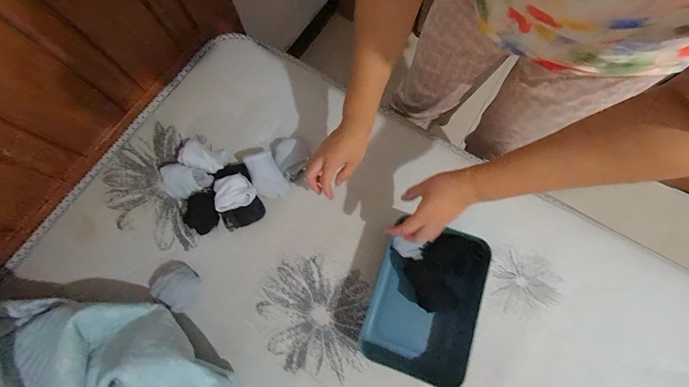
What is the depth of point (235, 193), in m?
0.549
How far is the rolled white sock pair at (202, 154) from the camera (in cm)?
62.2
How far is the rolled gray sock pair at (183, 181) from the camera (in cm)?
60.1
